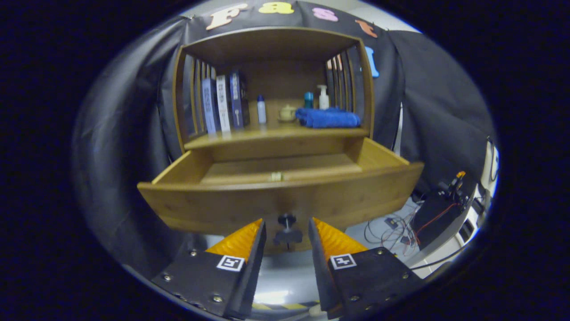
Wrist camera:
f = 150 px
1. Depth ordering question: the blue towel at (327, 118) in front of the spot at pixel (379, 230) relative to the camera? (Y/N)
Y
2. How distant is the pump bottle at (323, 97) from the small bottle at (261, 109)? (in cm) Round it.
~27 cm
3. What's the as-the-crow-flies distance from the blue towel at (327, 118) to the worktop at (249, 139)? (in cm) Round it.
~22 cm
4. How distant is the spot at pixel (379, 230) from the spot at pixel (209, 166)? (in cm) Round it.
~107 cm
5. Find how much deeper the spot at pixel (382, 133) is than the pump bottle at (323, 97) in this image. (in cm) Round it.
~30 cm
